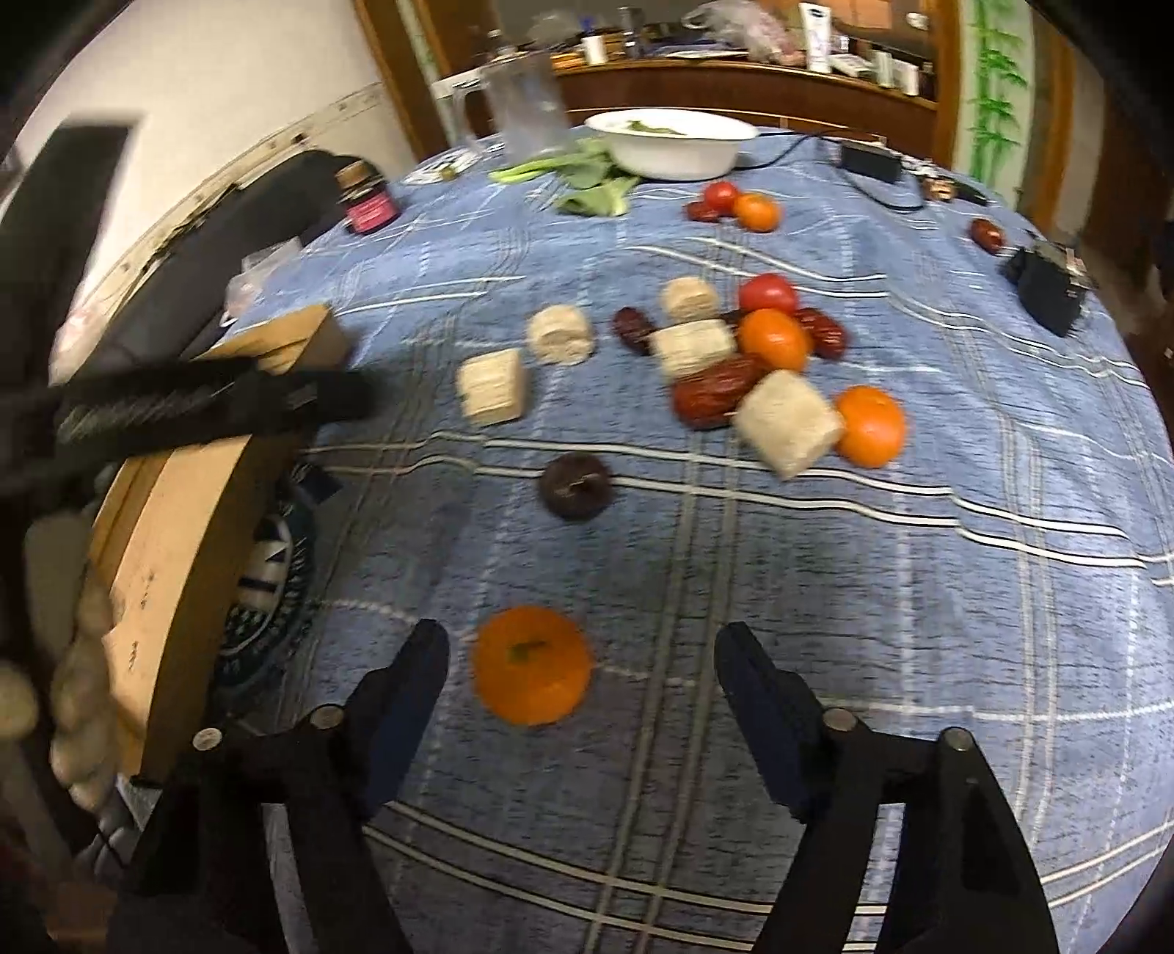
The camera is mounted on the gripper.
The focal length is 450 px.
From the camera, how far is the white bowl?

10.4 inches

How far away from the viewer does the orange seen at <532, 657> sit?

4.7 inches

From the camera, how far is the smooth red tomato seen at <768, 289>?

7.5 inches

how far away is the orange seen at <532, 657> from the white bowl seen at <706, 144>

14.9 inches

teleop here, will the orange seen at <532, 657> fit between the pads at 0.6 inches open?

No

